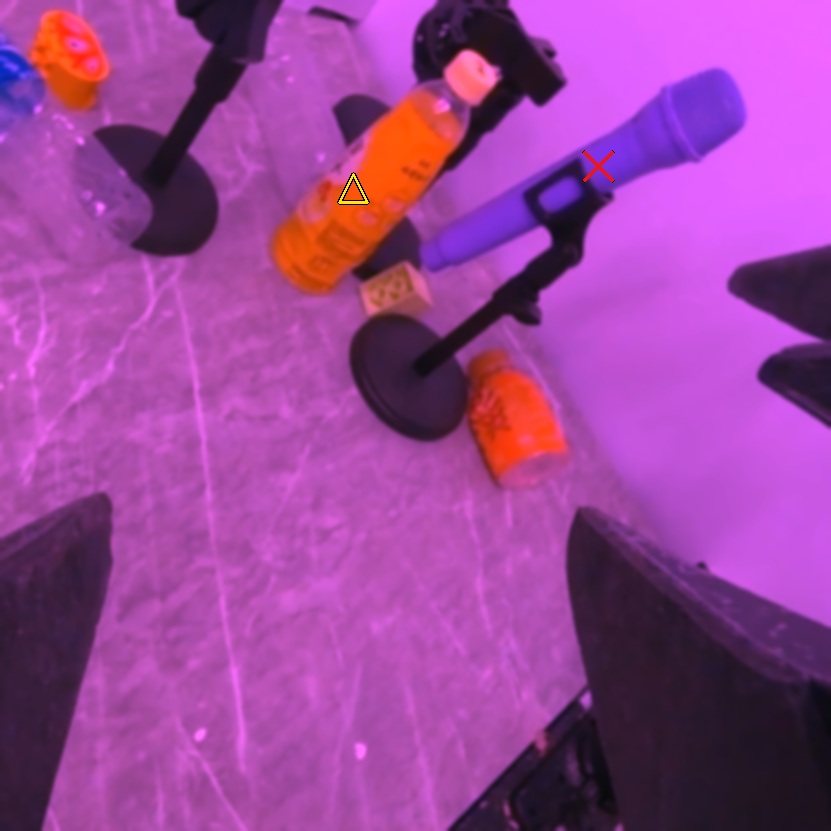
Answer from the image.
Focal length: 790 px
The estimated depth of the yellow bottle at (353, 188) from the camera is twenty-two inches.
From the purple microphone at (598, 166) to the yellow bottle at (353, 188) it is seven inches.
